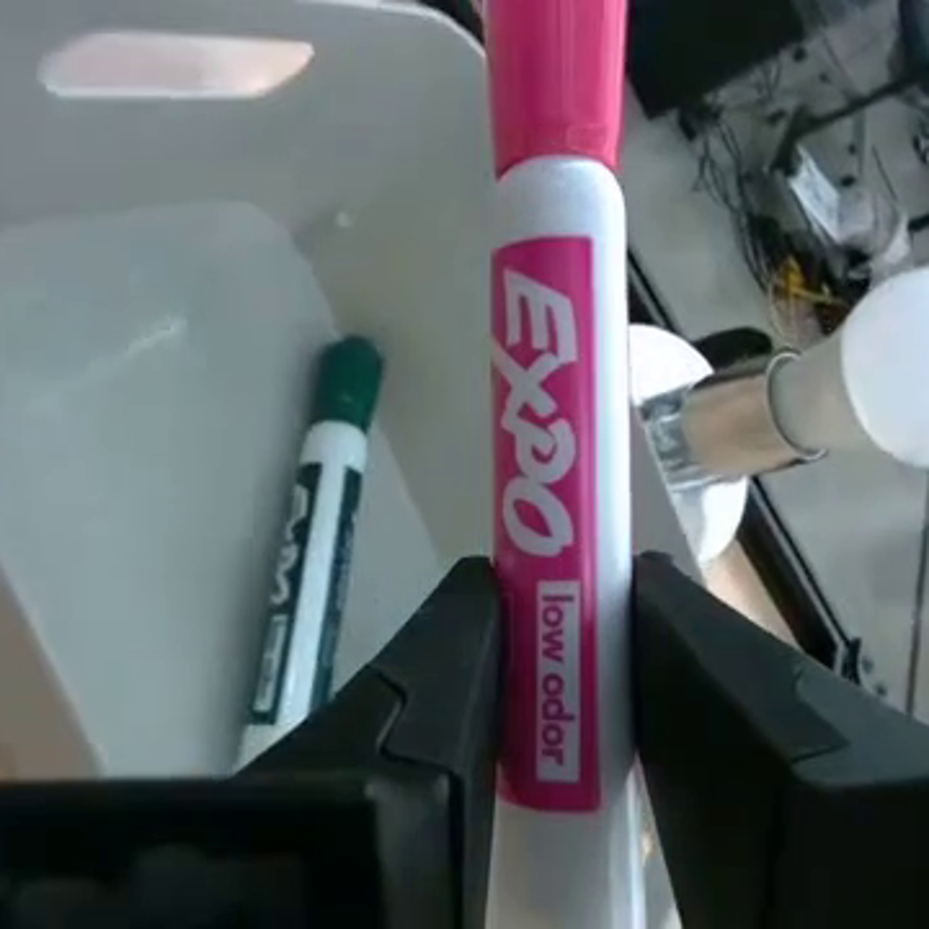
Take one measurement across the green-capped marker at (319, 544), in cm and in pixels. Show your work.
True size: about 1.8 cm
Edges: (282, 538), (351, 550)
Size in the image = sqrt((351 - 282)^2 + (550 - 538)^2) = 70 px
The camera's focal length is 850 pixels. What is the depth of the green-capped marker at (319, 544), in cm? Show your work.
Depth = focal length * true size / size in the image = 850 * 1.8 / 70 = 21.9 cm
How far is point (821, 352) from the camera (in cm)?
27.4
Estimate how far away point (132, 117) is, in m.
0.165
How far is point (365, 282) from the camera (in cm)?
24.1
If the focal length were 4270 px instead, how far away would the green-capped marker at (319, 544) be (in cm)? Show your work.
Depth = focal length * true size / size in the image = 4270 * 1.8 / 70 = 109.8 cm
